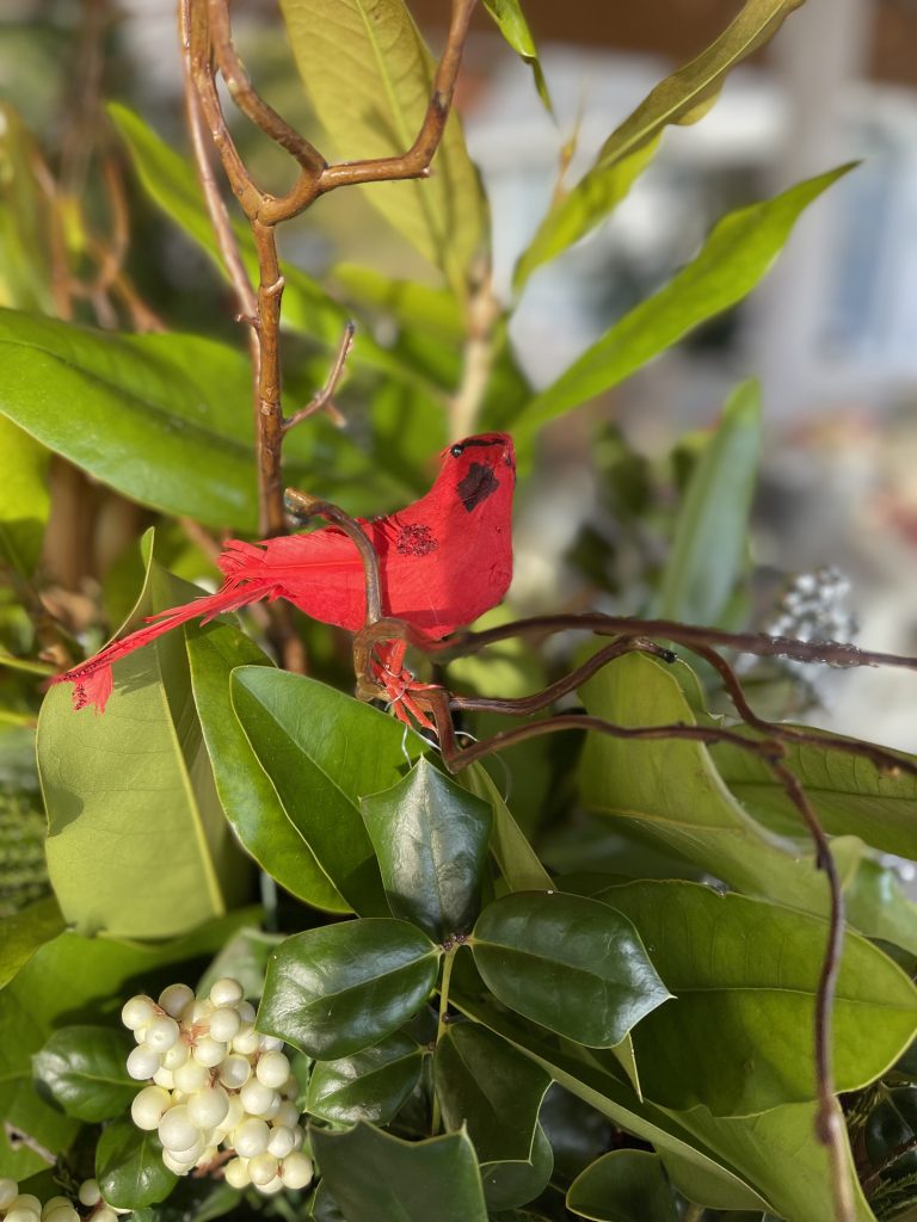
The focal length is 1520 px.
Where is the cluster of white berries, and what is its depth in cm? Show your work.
Pixel: (215, 1087)
Edges: (149, 998), (284, 1185)
Span in pixels = √((284 - 149)² + (1185 - 998)²) = 231 px
Real span ≈ 5.6 cm
Distance from the camera = focal length × real span / span in pixels = 1520 × 5.6 / 231 = 36.8 cm
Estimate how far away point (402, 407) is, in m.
0.587
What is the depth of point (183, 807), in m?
0.397
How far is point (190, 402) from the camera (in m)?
0.456
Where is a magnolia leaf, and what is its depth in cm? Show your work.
Pixel: (678, 302)
Edges: (517, 437), (850, 165)
Span in pixels = √((850 - 517)² + (437 - 165)²) = 430 px
Real span ≈ 13.0 cm
Distance from the camera = focal length × real span / span in pixels = 1520 × 13.0 / 430 = 46.0 cm
